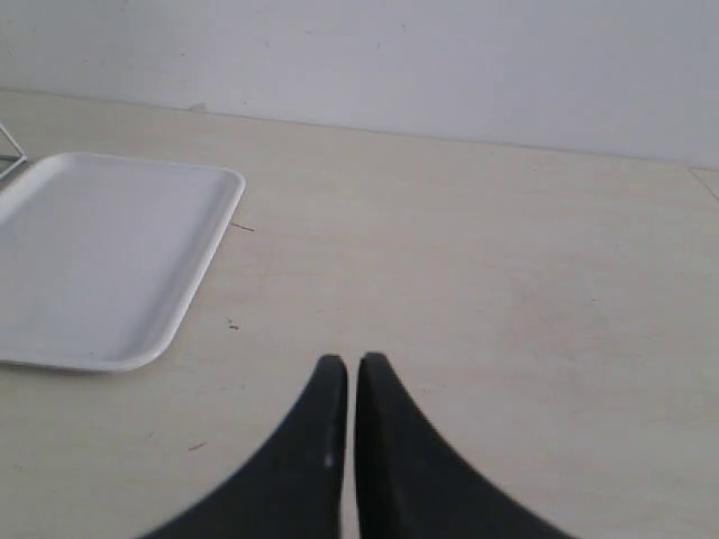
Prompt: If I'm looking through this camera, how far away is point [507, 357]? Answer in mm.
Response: Approximately 375 mm.

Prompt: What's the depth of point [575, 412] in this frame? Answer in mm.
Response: Roughly 341 mm from the viewpoint.

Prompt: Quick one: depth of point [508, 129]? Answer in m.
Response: The camera is 0.65 m from point [508, 129].

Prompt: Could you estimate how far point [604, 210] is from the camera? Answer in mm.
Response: 556 mm, roughly.

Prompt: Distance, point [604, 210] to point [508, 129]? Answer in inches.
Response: 6 in

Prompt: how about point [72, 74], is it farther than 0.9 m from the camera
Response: no

